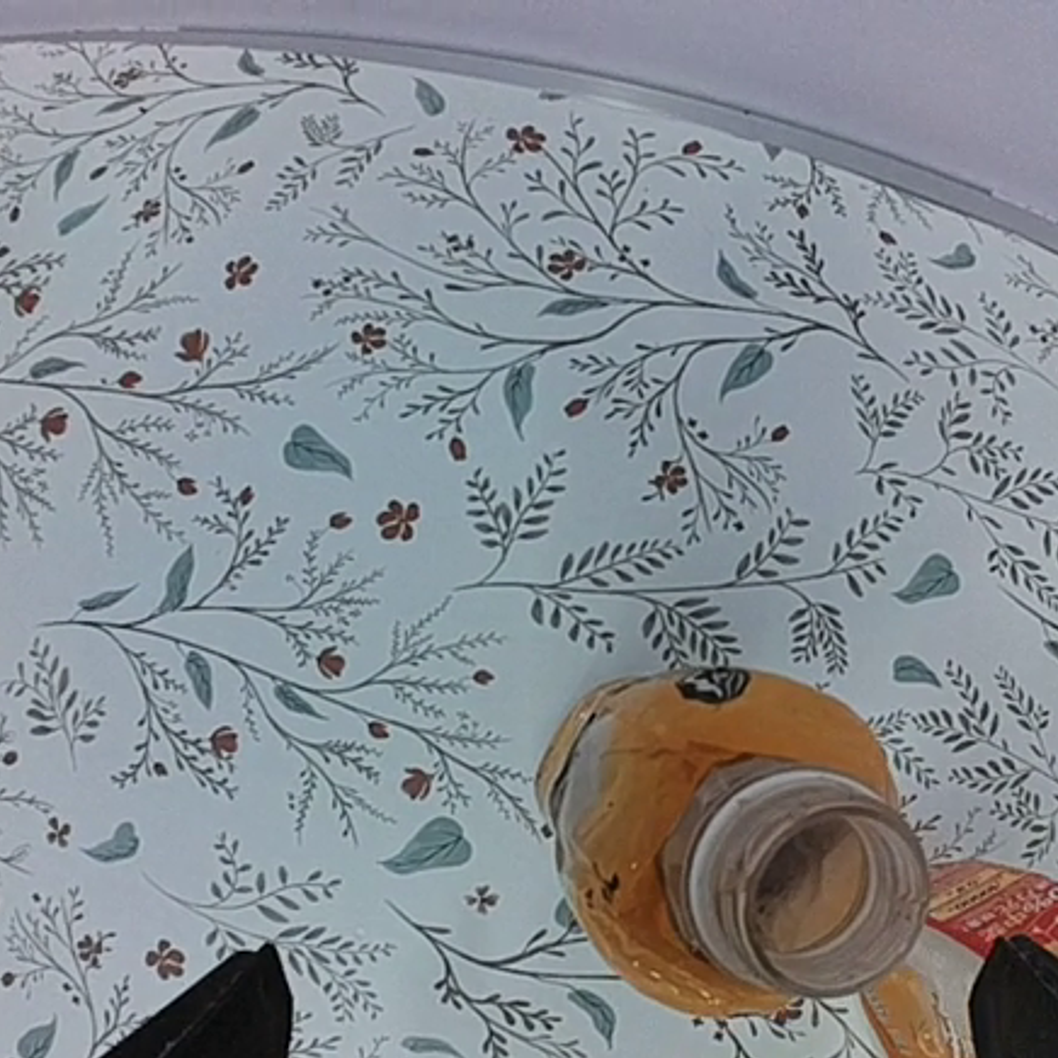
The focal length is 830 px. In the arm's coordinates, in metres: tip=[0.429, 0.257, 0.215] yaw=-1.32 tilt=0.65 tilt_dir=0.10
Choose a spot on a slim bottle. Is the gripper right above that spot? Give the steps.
Slim bottle: pixel (748, 874)
Going straight down, the gripper lands at: (611, 951)
Gap right in the picture ≈ 0.015 m
Gap up in the picture ≈ 0.016 m
Picture right, in the arm's axes = (cos(yaw), sin(yaw)) = (cos(-1.32), sin(-1.32)) = (0.248, -0.969)
Picture up, in the arm's axes = (-sin(yaw), cos(yaw)) = (0.969, 0.248)
Move = gap right * picture right + gap up * picture up = 0.015 * (0.248, -0.969) + 0.016 * (0.969, 0.248) = (0.019, -0.011) m
New position = tip + move = (0.429, 0.257) + (0.019, -0.011) = (0.448, 0.246) m
Distance to move = sqrt(0.019^2 + (-0.011)^2) = 0.022 m
Lined up (within 0.02 m)? 0.022 >= 0.02, so no
